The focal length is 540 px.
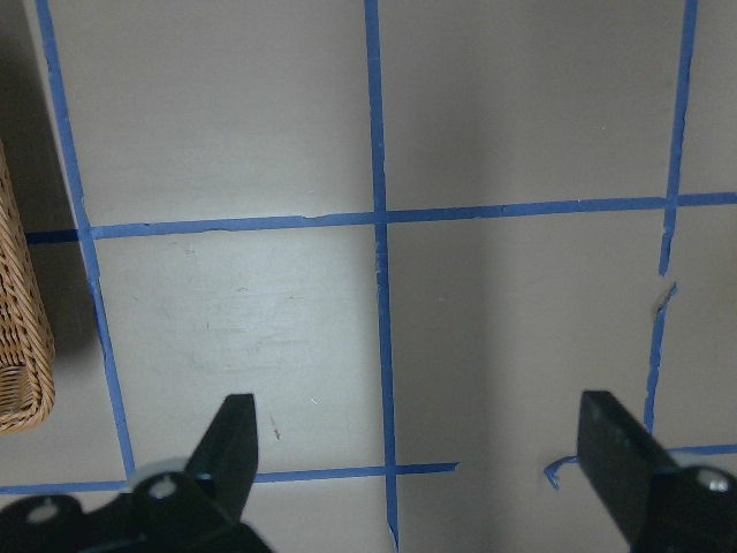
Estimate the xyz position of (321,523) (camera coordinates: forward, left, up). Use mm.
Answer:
(517, 54, -239)

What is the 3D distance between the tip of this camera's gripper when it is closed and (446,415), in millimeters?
346

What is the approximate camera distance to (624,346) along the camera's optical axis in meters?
0.477

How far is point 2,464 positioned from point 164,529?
52.5cm

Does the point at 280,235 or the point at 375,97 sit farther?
the point at 280,235

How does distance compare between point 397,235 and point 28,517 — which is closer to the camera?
point 28,517

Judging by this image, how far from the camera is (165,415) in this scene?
48.2cm

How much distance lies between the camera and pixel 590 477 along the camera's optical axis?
0.452ft

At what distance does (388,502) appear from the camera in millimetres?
513

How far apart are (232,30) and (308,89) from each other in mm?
68

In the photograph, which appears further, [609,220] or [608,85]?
[609,220]

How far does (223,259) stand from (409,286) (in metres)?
0.155

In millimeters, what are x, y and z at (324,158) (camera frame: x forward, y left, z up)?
(425, 42, 92)

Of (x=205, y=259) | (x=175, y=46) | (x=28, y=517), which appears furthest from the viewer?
(x=205, y=259)

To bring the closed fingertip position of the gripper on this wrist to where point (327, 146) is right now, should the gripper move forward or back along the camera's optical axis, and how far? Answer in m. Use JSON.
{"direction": "forward", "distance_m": 0.263}

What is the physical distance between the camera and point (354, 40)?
40.2cm

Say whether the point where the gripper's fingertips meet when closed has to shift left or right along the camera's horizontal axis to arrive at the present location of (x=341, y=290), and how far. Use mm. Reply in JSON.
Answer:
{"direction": "left", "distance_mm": 42}

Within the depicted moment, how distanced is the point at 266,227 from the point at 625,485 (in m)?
0.362

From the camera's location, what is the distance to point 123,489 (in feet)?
1.641

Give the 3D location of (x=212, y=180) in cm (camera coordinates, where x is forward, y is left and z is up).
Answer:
(42.7, 13.1, 7.5)

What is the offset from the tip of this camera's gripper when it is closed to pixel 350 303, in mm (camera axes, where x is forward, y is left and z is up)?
(299, 35, 14)

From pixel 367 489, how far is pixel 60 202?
365 mm

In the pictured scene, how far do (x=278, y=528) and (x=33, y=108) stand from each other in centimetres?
42.0

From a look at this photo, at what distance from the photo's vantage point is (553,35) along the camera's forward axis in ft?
1.331

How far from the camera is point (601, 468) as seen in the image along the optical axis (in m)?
0.130

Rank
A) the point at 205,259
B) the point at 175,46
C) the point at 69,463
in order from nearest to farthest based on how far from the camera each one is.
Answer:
the point at 175,46, the point at 205,259, the point at 69,463

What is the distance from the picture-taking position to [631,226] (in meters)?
0.448
